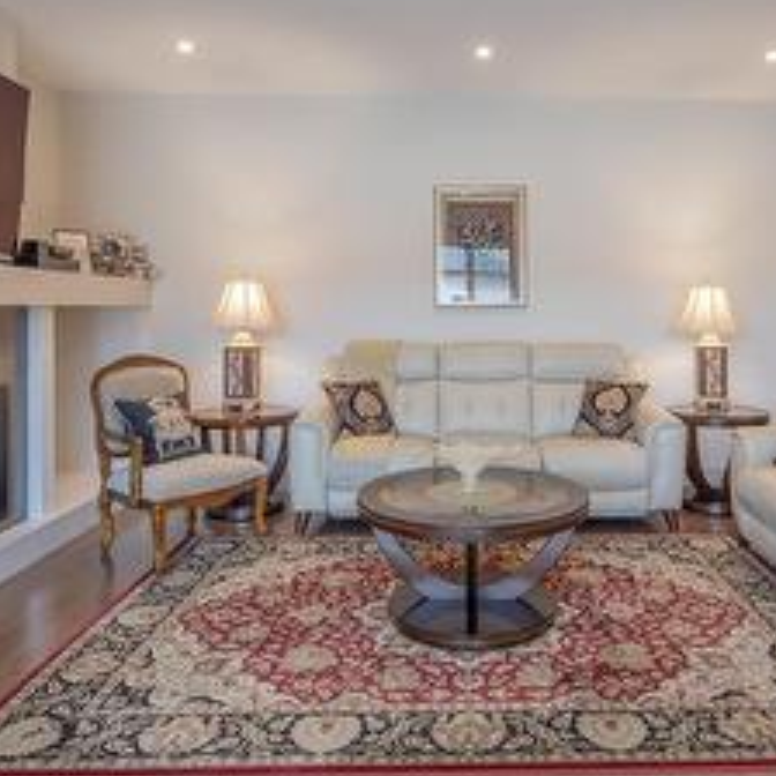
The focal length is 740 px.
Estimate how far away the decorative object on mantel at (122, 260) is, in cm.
441.8
